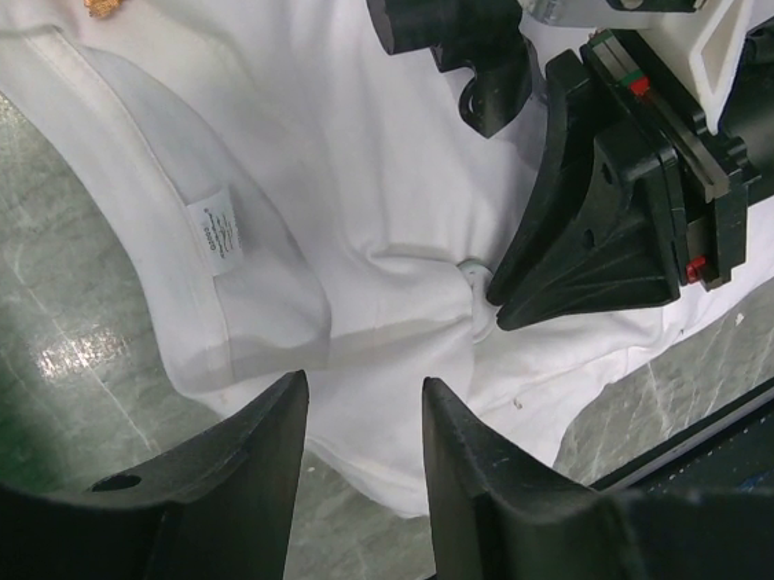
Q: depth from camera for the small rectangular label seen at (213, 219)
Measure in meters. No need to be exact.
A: 0.22 m
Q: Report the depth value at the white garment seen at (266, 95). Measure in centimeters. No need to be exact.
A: 21 cm
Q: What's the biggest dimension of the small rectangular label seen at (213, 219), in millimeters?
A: 30 mm
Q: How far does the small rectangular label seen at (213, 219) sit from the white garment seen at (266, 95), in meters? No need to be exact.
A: 0.05 m
